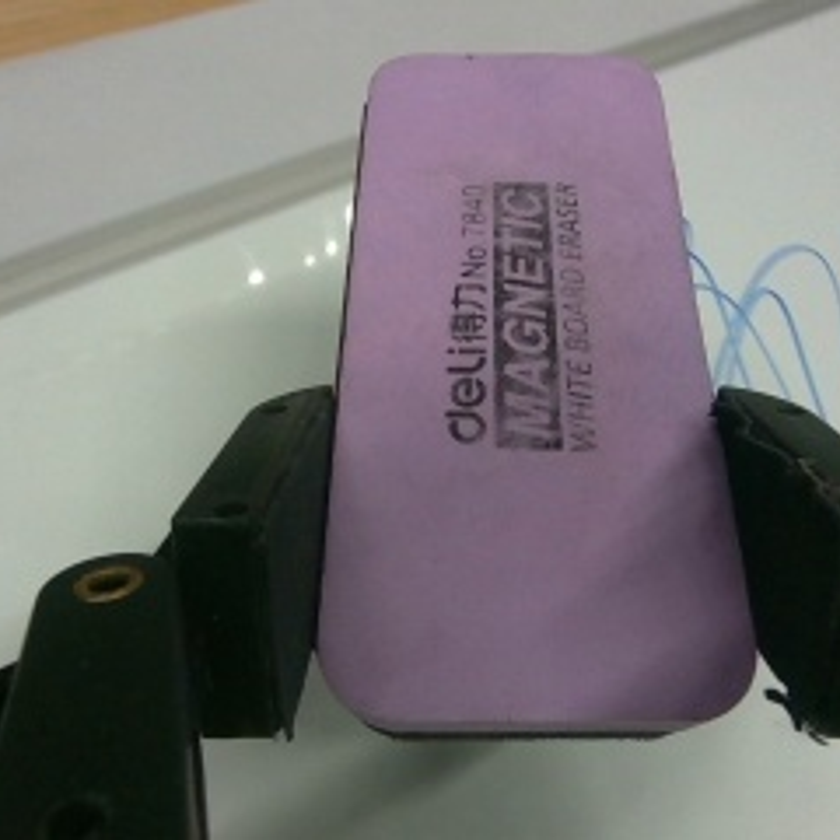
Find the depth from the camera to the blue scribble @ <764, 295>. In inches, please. Roughly 8.4 in.
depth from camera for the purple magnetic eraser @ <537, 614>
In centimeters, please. The camera is 7.8 cm from the purple magnetic eraser @ <537, 614>.
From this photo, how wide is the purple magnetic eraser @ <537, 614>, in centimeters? Around 4.3 cm, I'd say.
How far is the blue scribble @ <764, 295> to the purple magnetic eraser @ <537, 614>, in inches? About 6.5 in apart.
